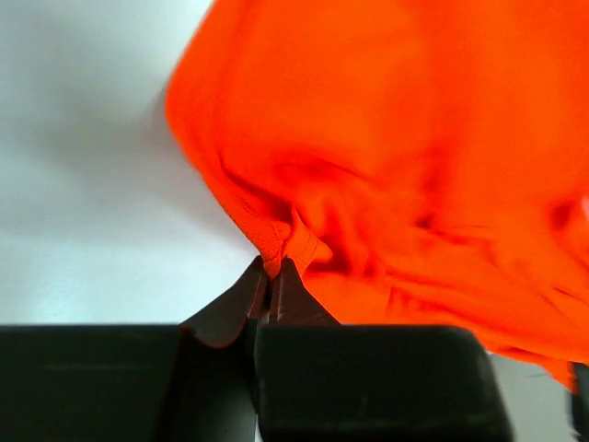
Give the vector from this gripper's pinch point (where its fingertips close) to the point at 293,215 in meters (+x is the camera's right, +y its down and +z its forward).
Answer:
(0.009, -0.022, 0.060)

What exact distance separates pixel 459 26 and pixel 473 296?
195mm

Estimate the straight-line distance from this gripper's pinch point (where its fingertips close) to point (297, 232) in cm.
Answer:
6.0

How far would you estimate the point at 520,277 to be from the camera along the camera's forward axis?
28.6 cm

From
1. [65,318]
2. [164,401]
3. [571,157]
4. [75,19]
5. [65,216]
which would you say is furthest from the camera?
[65,318]

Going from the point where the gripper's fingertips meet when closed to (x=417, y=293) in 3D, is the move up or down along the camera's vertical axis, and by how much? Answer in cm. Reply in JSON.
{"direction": "down", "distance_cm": 3.4}

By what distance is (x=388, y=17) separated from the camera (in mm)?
171

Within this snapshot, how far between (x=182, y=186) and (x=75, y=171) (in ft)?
0.181

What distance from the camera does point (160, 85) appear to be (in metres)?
0.169

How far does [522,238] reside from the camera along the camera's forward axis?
0.879 ft

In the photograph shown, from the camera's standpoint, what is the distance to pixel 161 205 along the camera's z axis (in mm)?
217

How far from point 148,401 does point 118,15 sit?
16.1 centimetres

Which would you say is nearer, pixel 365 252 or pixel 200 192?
pixel 200 192

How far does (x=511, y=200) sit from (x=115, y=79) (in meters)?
0.250

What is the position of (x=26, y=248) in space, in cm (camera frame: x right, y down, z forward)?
(-15.2, 1.4, 20.8)

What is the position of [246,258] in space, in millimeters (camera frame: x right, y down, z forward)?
(-32, 26, 277)

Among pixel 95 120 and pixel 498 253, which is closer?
pixel 95 120

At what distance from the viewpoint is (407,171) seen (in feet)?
0.727

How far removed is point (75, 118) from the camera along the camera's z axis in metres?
0.167

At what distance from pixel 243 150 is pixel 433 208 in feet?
0.438

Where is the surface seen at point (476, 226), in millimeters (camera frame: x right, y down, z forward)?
(134, 1, 254)

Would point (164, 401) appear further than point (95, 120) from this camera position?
No

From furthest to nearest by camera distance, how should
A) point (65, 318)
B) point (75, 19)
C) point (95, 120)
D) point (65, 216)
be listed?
point (65, 318) > point (65, 216) > point (95, 120) > point (75, 19)

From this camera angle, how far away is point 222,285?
11.52 inches

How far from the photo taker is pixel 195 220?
23.5cm

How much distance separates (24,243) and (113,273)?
0.182 feet

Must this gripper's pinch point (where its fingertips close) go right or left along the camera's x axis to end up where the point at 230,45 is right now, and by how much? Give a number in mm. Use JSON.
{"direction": "left", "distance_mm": 20}
